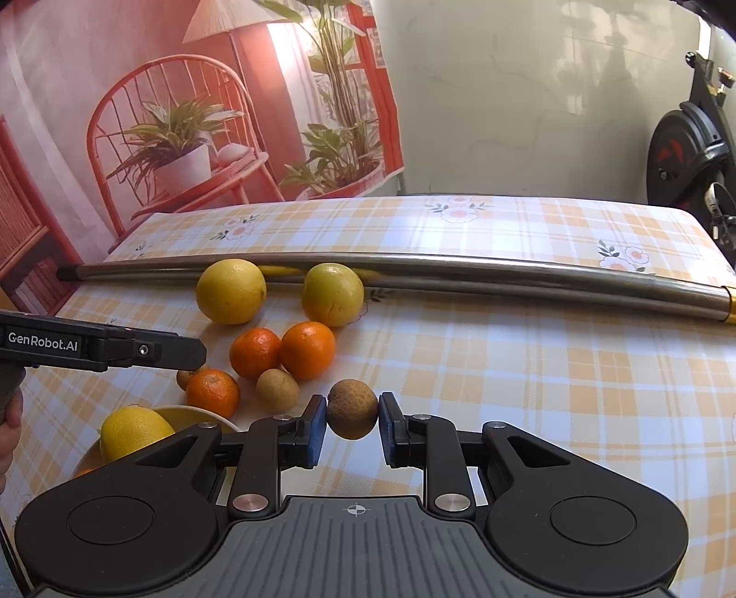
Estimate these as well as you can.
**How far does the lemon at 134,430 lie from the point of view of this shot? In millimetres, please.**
About 161 mm.

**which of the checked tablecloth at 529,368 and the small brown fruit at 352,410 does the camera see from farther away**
Probably the checked tablecloth.

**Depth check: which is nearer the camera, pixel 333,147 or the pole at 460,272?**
The pole at 460,272, I think.

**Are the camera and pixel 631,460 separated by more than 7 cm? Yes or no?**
yes

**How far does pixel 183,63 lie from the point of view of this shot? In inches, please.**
About 20.9 in.

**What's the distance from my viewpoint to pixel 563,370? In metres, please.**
Depth: 0.186 m.

